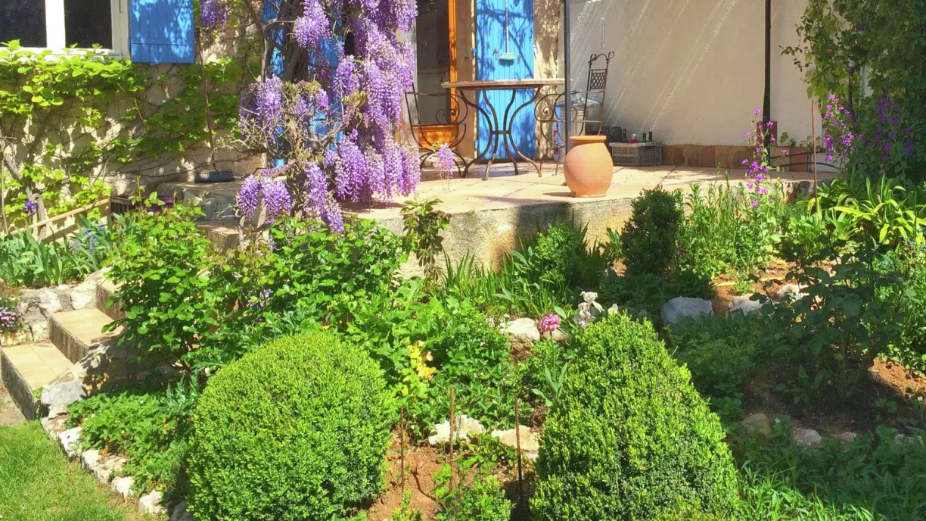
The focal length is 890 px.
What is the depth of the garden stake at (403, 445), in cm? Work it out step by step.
Opposite edges: (402, 406), (403, 494)
True size ~ 30.5 cm
Apparent size = sqrt((403 - 402)**2 + (494 - 406)**2) = 88 px
Distance = focal length * true size / apparent size = 890 * 30.5 / 88 = 308.5 cm
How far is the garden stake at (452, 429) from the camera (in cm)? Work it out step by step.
Opposite edges: (452, 386), (451, 462)
True size ~ 26.8 cm
Apparent size = sqrt((452 - 451)**2 + (462 - 386)**2) = 76 px
Distance = focal length * true size / apparent size = 890 * 26.8 / 76 = 313.8 cm
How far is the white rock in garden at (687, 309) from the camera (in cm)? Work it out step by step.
Opposite edges: (660, 315), (712, 302)
True size ~ 24.4 cm
Apparent size = sqrt((712 - 660)**2 + (315 - 302)**2) = 54 px
Distance = focal length * true size / apparent size = 890 * 24.4 / 54 = 402.1 cm
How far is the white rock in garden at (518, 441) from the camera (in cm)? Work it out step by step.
Opposite edges: (490, 432), (537, 456)
True size ~ 18.6 cm
Apparent size = sqrt((537 - 490)**2 + (456 - 432)**2) = 53 px
Distance = focal length * true size / apparent size = 890 * 18.6 / 53 = 312.3 cm
